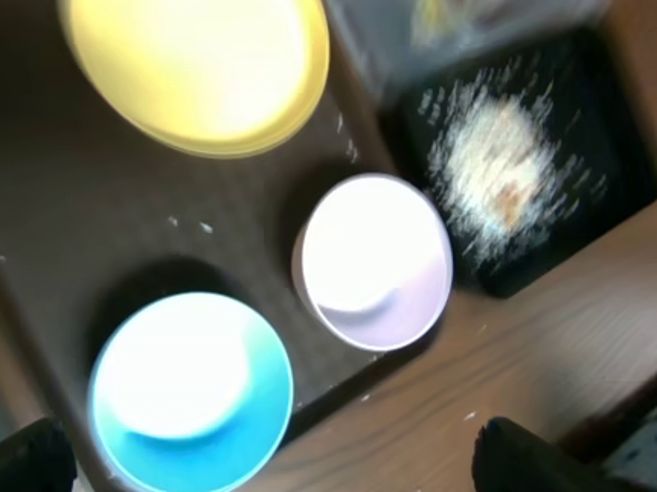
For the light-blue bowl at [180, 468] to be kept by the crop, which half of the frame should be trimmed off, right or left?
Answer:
Right
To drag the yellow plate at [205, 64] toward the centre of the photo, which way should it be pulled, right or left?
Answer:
Right
